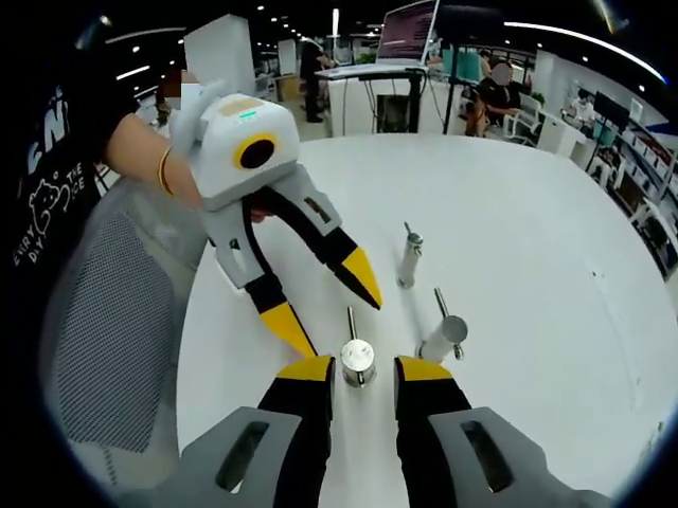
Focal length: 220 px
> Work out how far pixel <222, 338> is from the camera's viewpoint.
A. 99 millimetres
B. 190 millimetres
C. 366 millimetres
B. 190 millimetres
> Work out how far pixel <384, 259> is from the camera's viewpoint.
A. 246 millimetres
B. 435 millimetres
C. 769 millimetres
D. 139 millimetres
A. 246 millimetres
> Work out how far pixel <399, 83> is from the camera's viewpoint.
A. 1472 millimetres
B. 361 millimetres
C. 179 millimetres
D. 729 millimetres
A. 1472 millimetres
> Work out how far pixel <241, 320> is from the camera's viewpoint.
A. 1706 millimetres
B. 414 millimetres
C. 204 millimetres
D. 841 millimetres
C. 204 millimetres
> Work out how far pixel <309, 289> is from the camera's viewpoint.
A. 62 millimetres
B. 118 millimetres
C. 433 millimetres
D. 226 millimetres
D. 226 millimetres
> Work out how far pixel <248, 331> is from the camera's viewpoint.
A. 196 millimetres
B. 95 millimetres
A. 196 millimetres
